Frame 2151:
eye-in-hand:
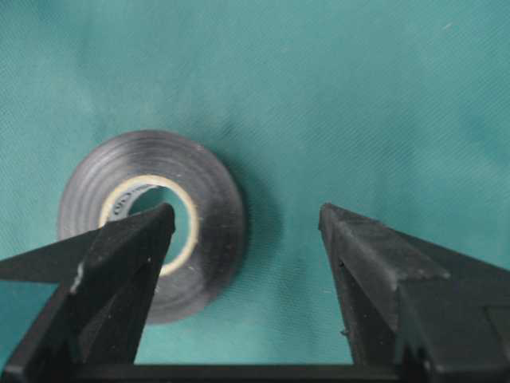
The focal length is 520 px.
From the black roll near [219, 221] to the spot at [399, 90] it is 8.4 centimeters.
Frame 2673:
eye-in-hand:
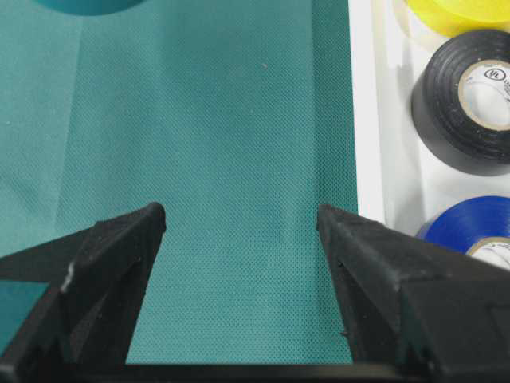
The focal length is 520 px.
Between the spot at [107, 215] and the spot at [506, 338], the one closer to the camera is the spot at [506, 338].
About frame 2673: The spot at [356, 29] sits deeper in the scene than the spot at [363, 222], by 9.8 centimeters.
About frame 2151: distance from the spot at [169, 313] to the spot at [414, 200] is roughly 9.9 centimeters
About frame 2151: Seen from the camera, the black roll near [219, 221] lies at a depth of 18.7 centimeters.
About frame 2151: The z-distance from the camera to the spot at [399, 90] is 19.6 centimeters.
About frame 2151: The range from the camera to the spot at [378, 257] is 10.2 centimeters.
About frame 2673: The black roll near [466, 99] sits 26.2 centimeters from the camera.
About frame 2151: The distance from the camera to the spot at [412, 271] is 9.5 centimeters.
